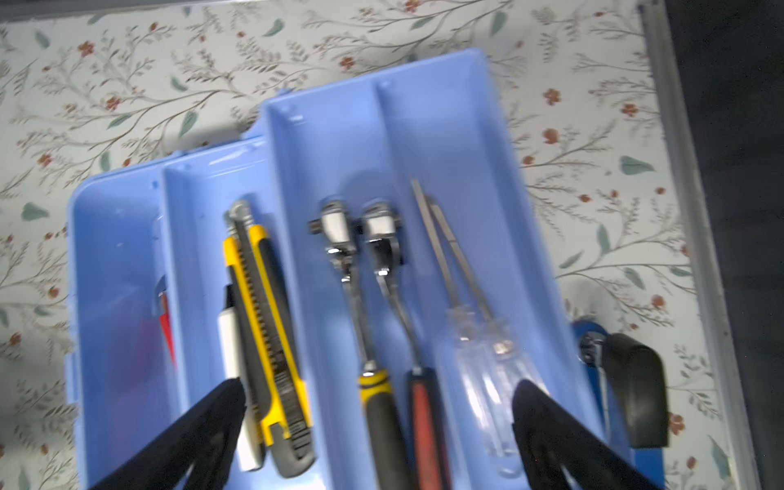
Q: The distance from the gripper fingertips to the tool kit is what? Give it in inches. Roughly is fine. Number only.
A: 3
